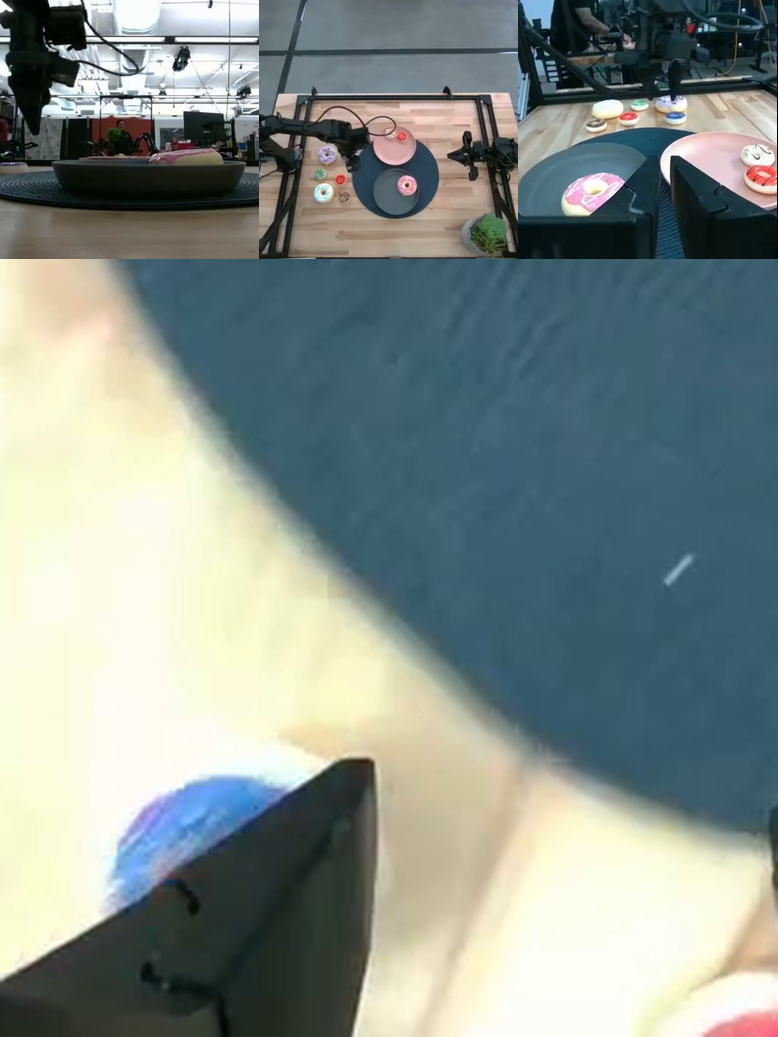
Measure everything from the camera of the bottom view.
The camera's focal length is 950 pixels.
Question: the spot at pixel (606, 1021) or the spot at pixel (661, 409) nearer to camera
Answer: the spot at pixel (661, 409)

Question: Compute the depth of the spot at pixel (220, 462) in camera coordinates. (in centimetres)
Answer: around 17.0 cm

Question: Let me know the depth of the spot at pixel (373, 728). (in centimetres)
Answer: around 18.0 cm

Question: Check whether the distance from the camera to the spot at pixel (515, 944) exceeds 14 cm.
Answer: yes

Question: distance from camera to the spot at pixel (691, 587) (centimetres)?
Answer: around 17.0 cm

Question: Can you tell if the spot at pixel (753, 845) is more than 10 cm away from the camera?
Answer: yes

